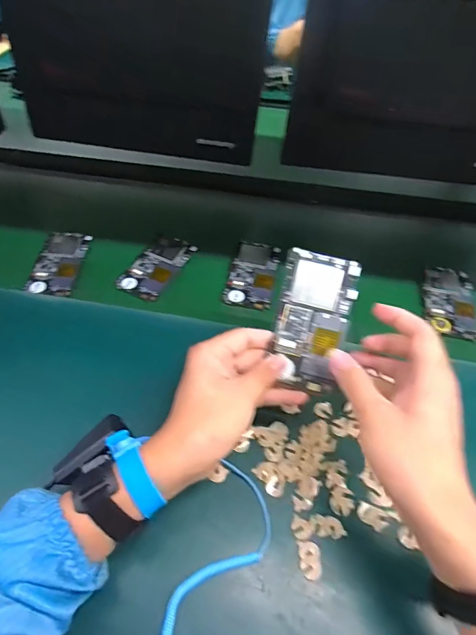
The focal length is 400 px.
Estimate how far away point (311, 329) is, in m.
0.37
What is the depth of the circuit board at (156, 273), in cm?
57.8
